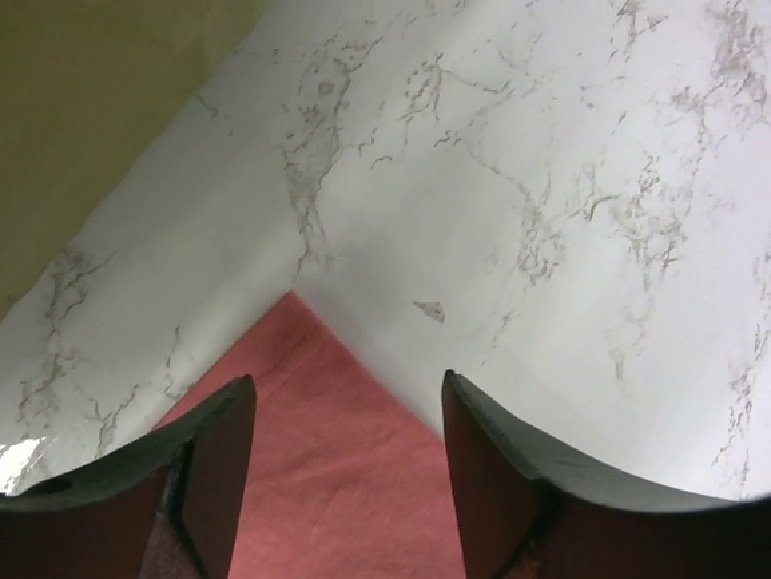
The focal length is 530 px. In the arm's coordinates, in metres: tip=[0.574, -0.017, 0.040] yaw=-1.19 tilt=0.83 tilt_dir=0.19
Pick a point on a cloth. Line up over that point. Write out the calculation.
Cloth: at (348, 555)
Spot straight below the gripper: (332, 376)
Offset right in the image ≈ 0.005 m
Offset up in the image ≈ -0.063 m
Image right, in the arm's axes = (cos(yaw), sin(yaw)) = (cos(-1.19), sin(-1.19)) = (0.372, -0.928)
Image up, in the arm's axes = (-sin(yaw), cos(yaw)) = (0.928, 0.372)
Move = offset right × image right + offset up × image up = 0.005 × (0.372, -0.928) + (-0.063) × (0.928, 0.372) = (-0.057, -0.028) m
Target = tip + move = (0.574, -0.017) + (-0.057, -0.028) = (0.517, -0.045) m
Distance to move = √((-0.057)² + (-0.028)²) = 0.064 m
Lined up before moving (within 0.02 m)? 0.064 ≥ 0.02, so no
